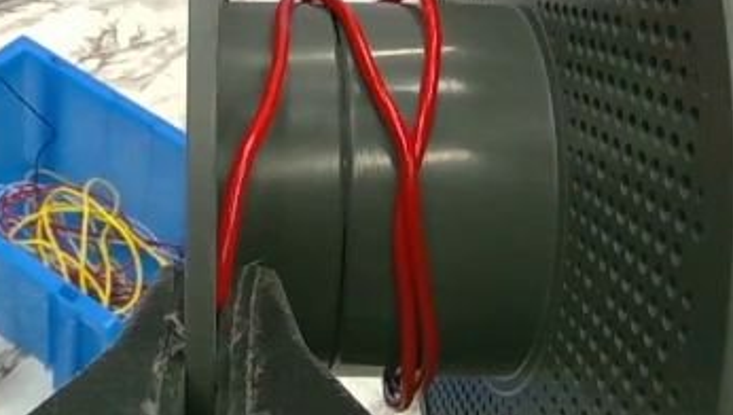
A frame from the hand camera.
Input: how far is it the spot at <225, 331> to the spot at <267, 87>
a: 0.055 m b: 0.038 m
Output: a
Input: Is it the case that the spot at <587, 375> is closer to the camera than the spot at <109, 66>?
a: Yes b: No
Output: a
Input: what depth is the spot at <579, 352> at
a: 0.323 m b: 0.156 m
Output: b
